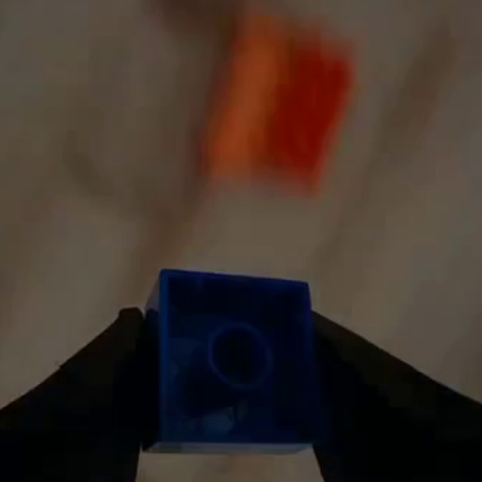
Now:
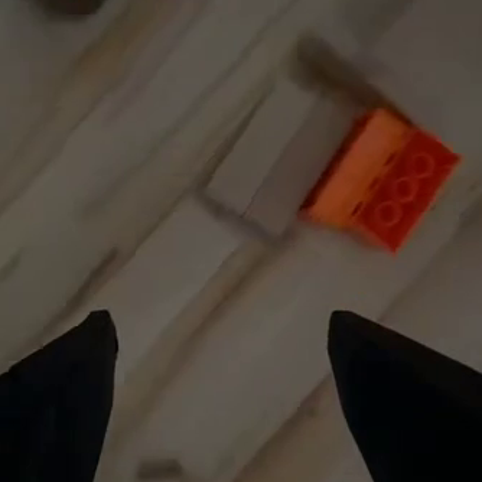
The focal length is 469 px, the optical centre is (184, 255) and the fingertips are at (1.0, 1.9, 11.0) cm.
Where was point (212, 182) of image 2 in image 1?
[85, 156]
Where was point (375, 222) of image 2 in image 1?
[283, 156]
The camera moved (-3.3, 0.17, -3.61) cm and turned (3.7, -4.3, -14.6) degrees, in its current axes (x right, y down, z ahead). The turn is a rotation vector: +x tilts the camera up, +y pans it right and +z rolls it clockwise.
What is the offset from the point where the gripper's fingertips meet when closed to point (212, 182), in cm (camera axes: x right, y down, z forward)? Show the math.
Same point in image 1: (85, 156)
Lens distortion: small
Corrected for the turn = (85, 156) rotated by (-3.7, 4.3, 14.6) degrees = (145, 171)
Parallax in x = 145 − 212 = -67 px
Pixels from centre = 145 − 184 = -39 px
Depth = (focal length × move right − pixels from centre × move ahead) ÷ parallax = (469 × (-3.3) − (-39) × (-3.61)) ÷ (-67) = (-1547.7 − 140.79) ÷ (-67) = -1688.49 ÷ (-67) = 25.2 cm
Right of the camera = (x − centre x) × depth ÷ focal length = (212 − 184) × 25.2 ÷ 469 = 1.5 cm
Down from the camera = (y − centre y) × depth ÷ focal length = (182 − 255) × 25.2 ÷ 469 = -3.9 cm
Offset = (right, down, depth) − fingertips = (1.5, -3.9, 25.2) − (1.0, 1.9, 11.0) = (0.5, -5.8, 14.2) cm
Would the fingertips close on that exact spot? no
